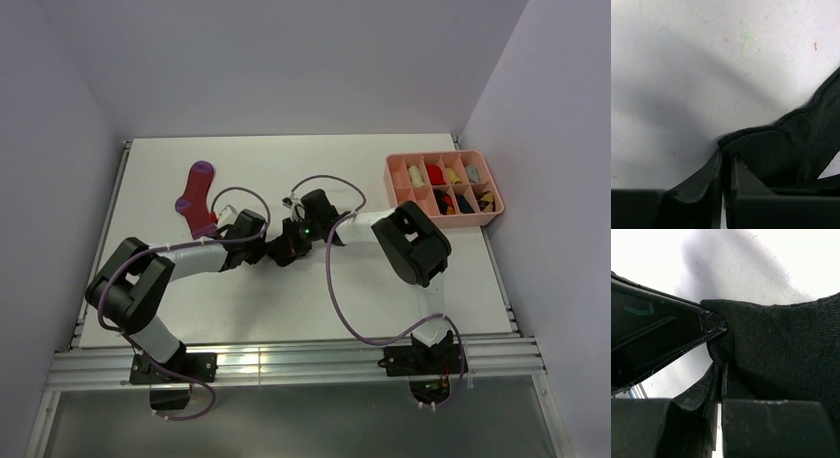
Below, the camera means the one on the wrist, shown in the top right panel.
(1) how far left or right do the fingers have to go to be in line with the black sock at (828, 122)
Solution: right: 9.1 cm
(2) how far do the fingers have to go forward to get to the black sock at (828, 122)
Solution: 4.9 cm
